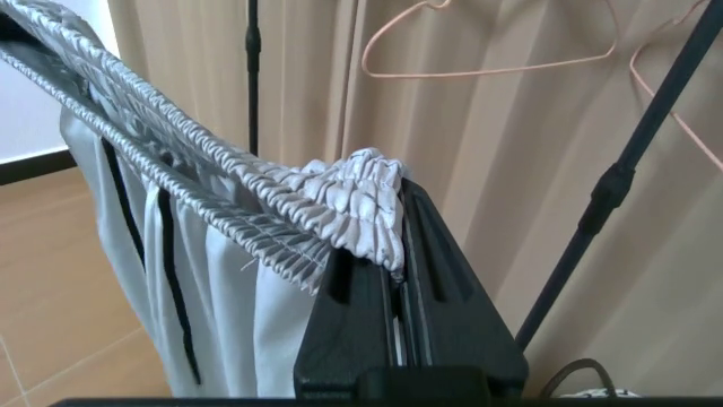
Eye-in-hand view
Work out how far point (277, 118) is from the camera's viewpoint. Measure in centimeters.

106.3 cm

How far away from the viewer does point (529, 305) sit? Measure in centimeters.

79.4 cm

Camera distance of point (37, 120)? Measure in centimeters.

159.5 cm

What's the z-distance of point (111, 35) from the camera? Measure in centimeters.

161.9 cm

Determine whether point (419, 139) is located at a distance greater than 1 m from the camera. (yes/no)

no

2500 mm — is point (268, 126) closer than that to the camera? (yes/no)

yes

